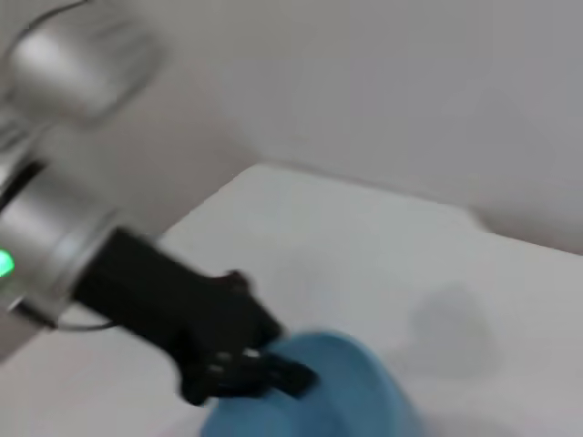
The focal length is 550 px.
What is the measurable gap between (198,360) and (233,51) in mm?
487

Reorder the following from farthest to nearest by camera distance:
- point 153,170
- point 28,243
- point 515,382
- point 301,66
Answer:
1. point 153,170
2. point 301,66
3. point 515,382
4. point 28,243

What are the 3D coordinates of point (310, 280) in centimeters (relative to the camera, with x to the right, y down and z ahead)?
(1.3, 6.5, 58.3)

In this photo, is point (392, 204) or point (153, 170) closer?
point (392, 204)

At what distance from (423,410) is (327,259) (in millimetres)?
225

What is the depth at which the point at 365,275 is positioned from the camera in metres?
0.553

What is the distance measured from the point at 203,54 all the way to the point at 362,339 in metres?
0.458

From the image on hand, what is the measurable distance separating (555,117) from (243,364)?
30.3cm

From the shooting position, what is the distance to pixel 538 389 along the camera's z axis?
38.2 centimetres

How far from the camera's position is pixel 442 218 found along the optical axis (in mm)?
576

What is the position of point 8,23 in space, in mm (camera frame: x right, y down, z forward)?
(-535, -364, 1029)

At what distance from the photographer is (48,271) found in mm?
277

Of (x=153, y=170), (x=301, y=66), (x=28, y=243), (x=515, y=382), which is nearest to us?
(x=28, y=243)

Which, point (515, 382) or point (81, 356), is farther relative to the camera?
point (81, 356)

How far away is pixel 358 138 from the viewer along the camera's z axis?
62.9 cm

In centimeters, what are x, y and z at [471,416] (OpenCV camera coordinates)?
(12.1, 13.7, 38.7)

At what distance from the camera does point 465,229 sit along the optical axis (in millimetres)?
546

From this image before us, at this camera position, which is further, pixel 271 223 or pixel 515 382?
pixel 271 223

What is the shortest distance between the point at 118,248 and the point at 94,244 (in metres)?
0.014

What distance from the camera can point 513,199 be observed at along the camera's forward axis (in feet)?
1.701

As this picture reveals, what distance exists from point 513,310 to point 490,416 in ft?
0.320

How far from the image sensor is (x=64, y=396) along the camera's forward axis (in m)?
0.601

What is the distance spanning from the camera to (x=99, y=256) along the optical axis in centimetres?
28.7
